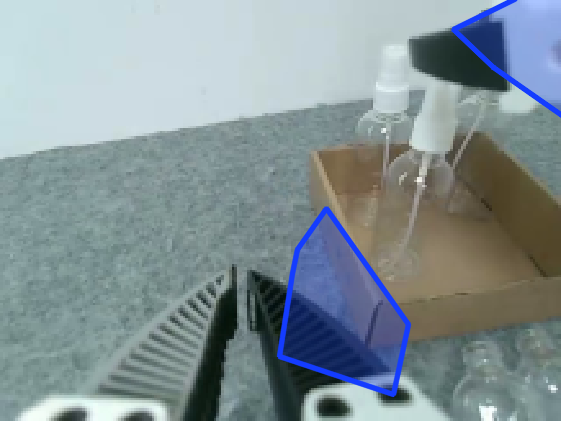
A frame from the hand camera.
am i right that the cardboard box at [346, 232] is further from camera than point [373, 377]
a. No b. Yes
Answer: b
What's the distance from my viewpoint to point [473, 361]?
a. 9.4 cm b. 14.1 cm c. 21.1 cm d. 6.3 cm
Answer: c
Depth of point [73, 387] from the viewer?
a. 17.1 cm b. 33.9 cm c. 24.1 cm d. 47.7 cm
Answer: c
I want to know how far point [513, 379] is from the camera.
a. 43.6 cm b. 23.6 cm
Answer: b
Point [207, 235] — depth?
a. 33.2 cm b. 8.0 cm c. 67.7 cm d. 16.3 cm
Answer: a
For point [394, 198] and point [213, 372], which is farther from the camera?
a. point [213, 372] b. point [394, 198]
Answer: b
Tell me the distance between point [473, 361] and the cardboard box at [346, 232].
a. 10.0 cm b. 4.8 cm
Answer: a
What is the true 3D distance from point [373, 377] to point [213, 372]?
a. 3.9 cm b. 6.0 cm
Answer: a
